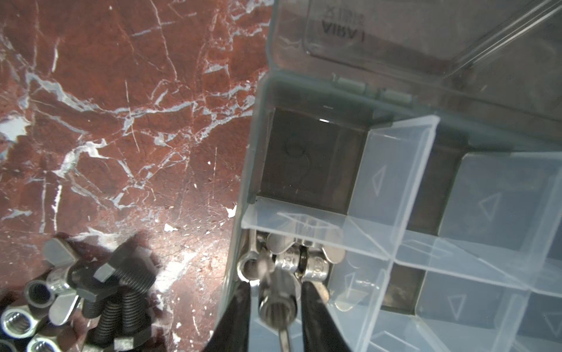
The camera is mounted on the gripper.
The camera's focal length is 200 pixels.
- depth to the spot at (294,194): 0.143 meters
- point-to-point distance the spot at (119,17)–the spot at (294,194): 0.156 meters
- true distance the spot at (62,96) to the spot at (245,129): 0.122 meters
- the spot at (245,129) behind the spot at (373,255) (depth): 0.047 meters
